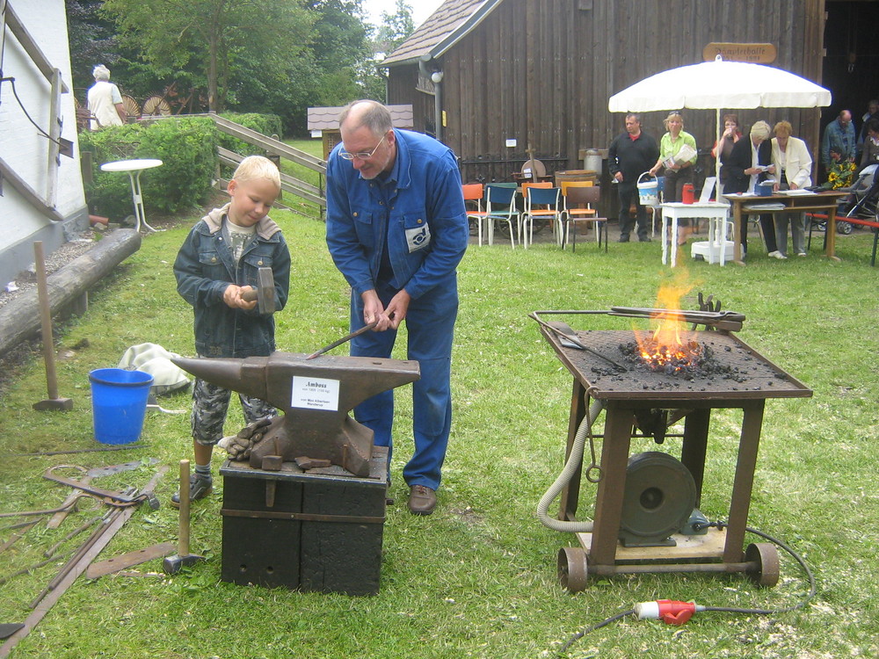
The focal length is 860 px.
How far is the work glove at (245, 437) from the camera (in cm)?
353.1
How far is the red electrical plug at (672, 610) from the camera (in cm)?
333.4
